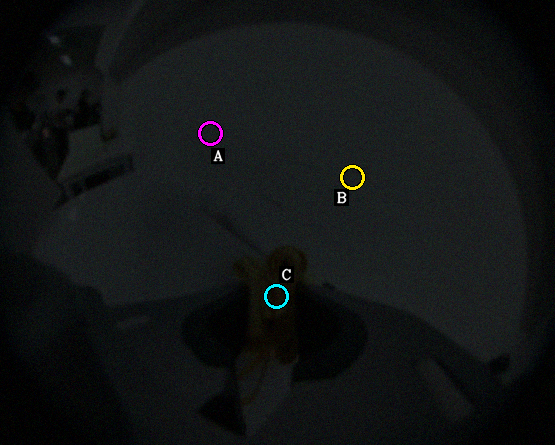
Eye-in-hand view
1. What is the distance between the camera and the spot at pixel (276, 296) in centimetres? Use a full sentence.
The estimated depth of the spot at pixel (276, 296) from the camera is 8.6 cm.
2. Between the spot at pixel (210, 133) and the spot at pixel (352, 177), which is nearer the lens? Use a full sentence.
Of the two, the spot at pixel (352, 177) and the spot at pixel (210, 133), the one nearest the camera is the spot at pixel (352, 177).
